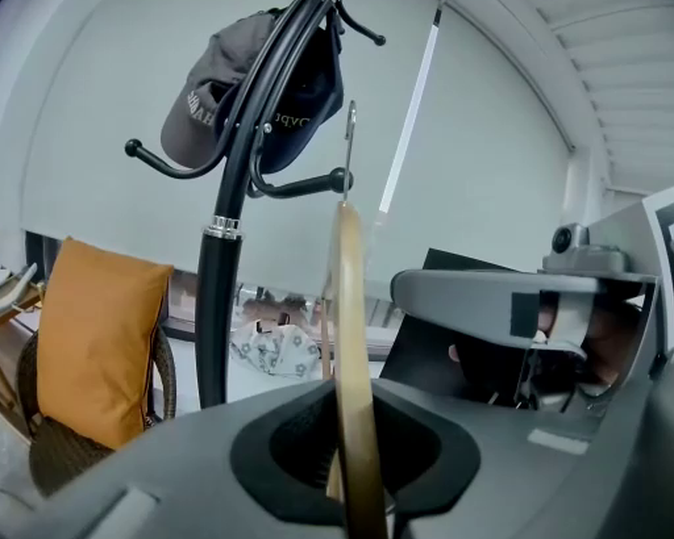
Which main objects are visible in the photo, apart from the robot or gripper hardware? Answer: Coat stand, caps, wooden hanger, orange cushion, wicker chair
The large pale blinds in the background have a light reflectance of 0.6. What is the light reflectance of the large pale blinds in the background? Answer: 0.6
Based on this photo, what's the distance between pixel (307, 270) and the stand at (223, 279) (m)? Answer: Roughly 0.485 m in a straight line.
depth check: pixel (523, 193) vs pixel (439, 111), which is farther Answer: Pixel (523, 193) is deeper.
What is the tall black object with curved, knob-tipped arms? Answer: It is a coat stand.
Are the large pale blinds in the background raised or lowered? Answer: Lowered
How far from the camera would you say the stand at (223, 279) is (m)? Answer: Estimated at 0.228 m.
